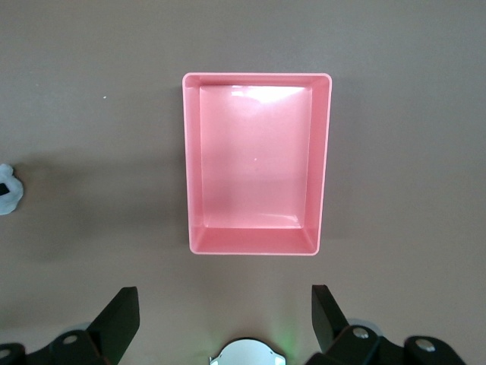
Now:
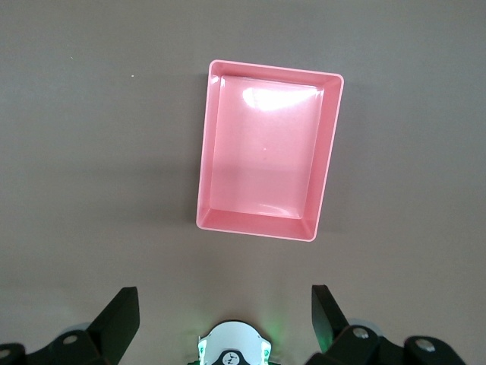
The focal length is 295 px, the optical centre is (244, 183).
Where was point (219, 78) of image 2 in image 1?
[197, 90]
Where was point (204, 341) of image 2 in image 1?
[216, 362]
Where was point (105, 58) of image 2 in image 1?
[73, 81]
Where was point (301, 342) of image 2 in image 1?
hidden
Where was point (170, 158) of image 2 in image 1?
[156, 179]
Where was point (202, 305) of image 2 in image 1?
[209, 326]
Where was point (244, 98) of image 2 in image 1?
[227, 108]
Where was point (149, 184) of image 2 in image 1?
[138, 209]
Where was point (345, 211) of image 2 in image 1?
[349, 214]
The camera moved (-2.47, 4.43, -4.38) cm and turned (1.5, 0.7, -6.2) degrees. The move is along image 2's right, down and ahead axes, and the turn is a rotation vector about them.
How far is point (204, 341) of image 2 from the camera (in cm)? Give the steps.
In image 1: (216, 362)
Lens distortion: small
Corrected for the turn = (216, 362) rotated by (-1.5, -0.7, 6.2) degrees = (192, 369)
Parallax in y = 369 − 341 = 28 px
Pixels from centre = 369 − 183 = 186 px
Depth = (focal length × move down − pixels from centre × move ahead) / parallax = (295 × 4.43 − 186 × (-4.38)) / 28 = (1306.85 − (-814.68)) / 28 = 2121.53 / 28 = 75.8 cm
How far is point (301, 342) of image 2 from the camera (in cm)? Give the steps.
In image 1: hidden, so can't triangulate
Estimated depth ≈ 75.7 cm
